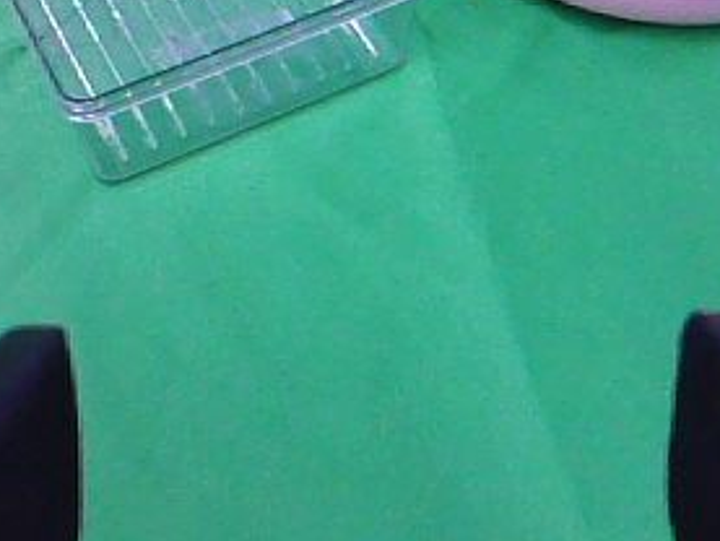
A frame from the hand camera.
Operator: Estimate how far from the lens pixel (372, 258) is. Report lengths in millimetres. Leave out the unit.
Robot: 425
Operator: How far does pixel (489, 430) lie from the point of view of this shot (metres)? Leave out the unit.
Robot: 0.394
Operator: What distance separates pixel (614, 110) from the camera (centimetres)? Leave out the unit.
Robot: 45.8
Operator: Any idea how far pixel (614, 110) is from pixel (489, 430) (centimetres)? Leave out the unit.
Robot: 13.3
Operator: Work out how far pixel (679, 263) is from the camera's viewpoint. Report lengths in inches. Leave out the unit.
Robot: 16.7
